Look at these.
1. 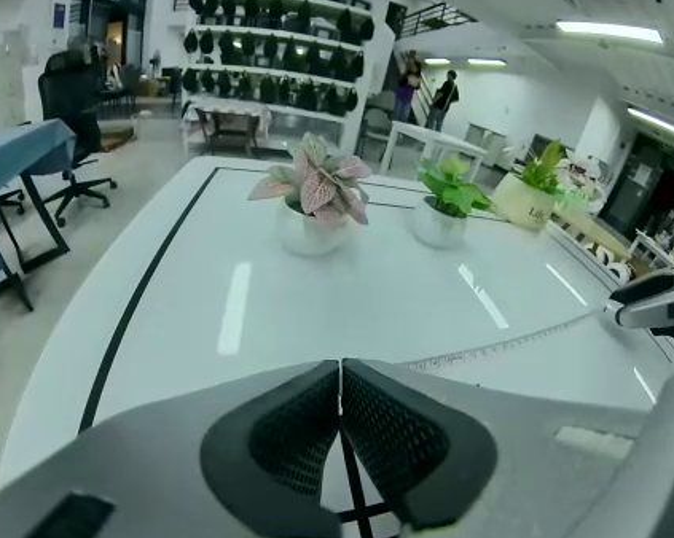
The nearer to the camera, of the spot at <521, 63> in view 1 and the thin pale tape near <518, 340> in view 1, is the thin pale tape near <518, 340> in view 1.
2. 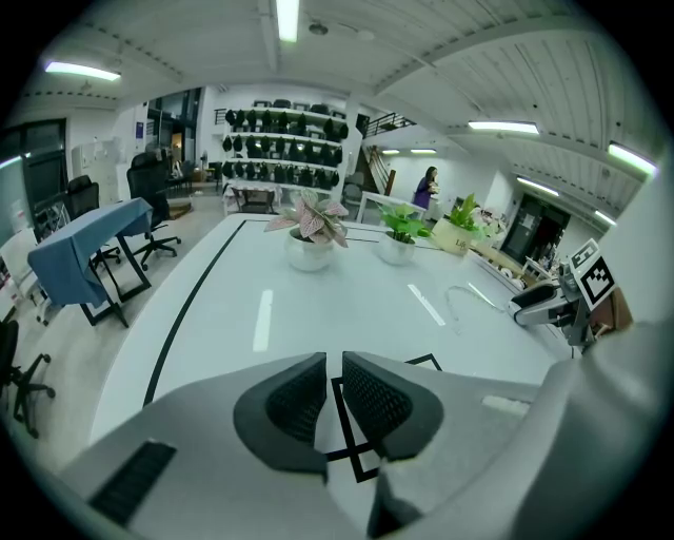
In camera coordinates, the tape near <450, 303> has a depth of 0.20 metres.
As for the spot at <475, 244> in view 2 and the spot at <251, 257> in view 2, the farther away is the spot at <475, 244> in view 2.
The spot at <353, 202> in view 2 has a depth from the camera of 3.44 metres.
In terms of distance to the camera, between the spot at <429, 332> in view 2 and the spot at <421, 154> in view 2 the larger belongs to the spot at <421, 154> in view 2.
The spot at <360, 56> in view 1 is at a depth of 2.05 metres.
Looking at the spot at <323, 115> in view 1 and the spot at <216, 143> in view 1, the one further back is the spot at <323, 115> in view 1.
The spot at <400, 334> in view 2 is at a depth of 0.14 metres.
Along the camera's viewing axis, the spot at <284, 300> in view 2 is 0.15 metres out.
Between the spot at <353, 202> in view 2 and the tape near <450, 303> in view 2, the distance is 3.63 metres.
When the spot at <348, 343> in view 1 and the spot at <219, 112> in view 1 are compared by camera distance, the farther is the spot at <219, 112> in view 1.
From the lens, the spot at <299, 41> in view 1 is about 1.91 metres away.
